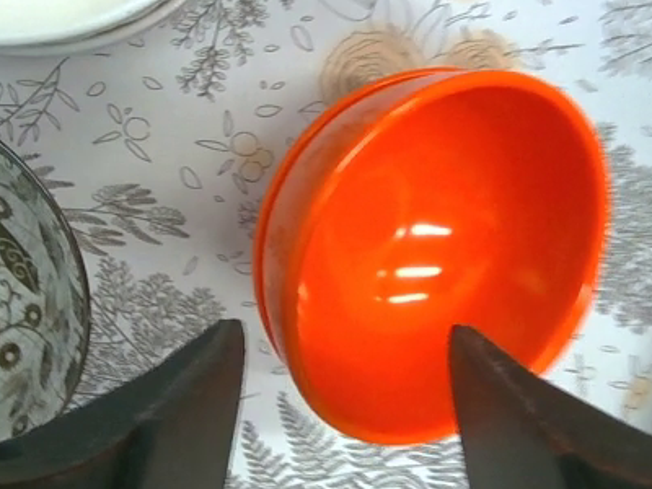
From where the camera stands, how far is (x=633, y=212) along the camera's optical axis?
268 mm

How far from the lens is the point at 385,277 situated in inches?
8.41

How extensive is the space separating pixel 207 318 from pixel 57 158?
0.249 ft

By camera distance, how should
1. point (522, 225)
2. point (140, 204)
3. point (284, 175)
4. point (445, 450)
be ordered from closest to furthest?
point (284, 175) → point (522, 225) → point (140, 204) → point (445, 450)

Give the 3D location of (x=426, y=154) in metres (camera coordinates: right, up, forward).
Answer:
(0.032, 0.028, 0.201)

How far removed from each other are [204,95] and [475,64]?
0.330ft

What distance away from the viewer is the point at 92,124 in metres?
0.217

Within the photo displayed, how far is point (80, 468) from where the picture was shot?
66 mm

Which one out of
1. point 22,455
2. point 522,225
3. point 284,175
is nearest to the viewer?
point 22,455

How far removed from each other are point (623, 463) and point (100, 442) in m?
0.062

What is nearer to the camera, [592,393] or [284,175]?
[284,175]

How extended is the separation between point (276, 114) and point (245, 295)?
67 mm

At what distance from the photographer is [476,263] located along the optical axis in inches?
8.45

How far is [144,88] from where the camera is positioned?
218 mm

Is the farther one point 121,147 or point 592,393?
point 592,393

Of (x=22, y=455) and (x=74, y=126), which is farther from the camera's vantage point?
(x=74, y=126)

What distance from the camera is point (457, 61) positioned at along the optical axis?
0.238 meters

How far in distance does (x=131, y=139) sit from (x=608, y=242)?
19.6 cm

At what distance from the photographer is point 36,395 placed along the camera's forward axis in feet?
0.613

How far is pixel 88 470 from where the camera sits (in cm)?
6.6

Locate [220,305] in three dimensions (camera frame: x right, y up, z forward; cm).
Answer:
(-3.9, -2.3, 23.9)

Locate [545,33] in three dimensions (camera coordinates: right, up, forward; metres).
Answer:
(0.084, 0.081, 0.243)

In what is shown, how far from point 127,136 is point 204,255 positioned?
0.049m
